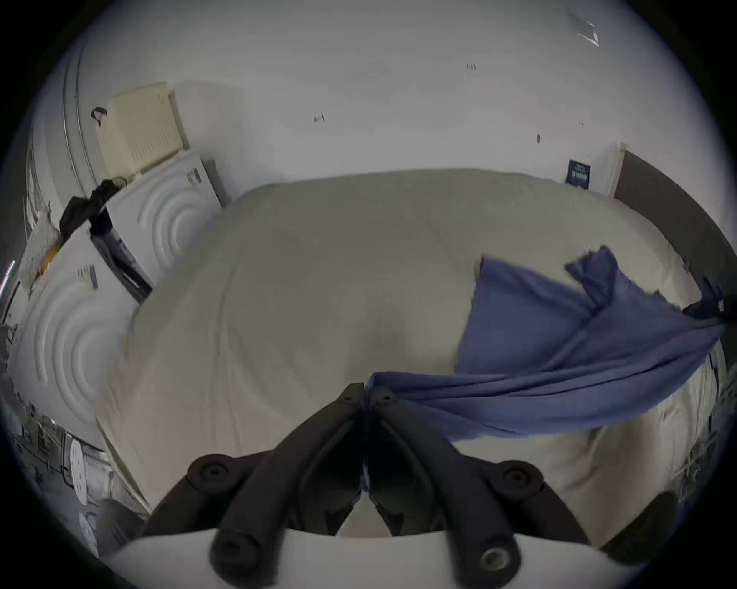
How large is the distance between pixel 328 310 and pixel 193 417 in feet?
0.851

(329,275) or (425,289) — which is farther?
(329,275)

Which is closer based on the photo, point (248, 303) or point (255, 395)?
point (255, 395)

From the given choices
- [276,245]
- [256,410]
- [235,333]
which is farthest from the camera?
[276,245]

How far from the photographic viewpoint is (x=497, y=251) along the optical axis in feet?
1.151

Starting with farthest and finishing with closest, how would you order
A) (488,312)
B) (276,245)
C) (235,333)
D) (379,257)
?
(276,245) → (379,257) → (235,333) → (488,312)

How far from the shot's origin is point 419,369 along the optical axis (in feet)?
0.760

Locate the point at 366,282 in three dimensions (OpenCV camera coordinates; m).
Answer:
(-0.004, -0.021, 0.336)

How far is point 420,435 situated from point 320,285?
30.3 centimetres

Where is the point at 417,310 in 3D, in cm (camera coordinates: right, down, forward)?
(6.5, 2.1, 28.7)

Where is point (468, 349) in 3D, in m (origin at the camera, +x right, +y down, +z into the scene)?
(0.115, 0.062, 0.231)

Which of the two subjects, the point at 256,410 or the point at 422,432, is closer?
the point at 422,432

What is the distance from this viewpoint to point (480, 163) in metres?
0.769

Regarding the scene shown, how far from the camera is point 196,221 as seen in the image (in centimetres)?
73.9

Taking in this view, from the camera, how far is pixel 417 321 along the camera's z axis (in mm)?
275

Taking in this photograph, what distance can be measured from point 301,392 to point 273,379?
0.144 ft

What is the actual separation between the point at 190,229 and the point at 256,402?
35.56 inches

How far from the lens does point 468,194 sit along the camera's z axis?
54.3 centimetres

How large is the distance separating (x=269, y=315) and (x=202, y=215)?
86.3cm

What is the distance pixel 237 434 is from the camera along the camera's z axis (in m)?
0.195

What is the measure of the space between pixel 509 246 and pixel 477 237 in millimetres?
67

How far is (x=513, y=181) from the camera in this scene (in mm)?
631

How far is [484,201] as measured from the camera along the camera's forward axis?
501mm
